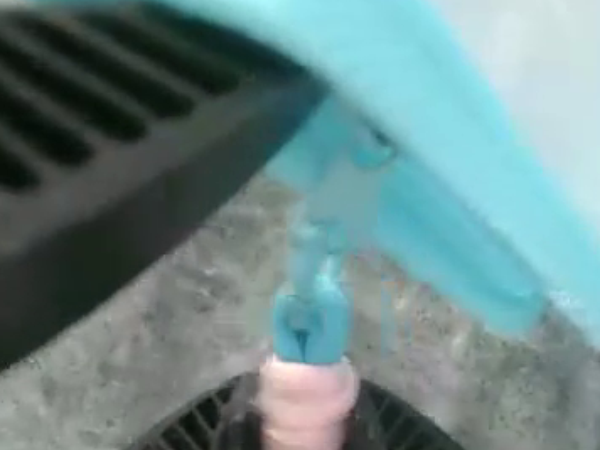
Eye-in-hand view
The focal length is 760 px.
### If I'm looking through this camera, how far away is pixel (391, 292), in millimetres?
169 mm

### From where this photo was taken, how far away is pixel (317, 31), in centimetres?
8.7 cm

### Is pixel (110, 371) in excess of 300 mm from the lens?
No

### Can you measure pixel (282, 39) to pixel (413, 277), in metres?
0.095 m

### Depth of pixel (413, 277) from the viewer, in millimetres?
170 mm

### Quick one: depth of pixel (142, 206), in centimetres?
7.0 cm

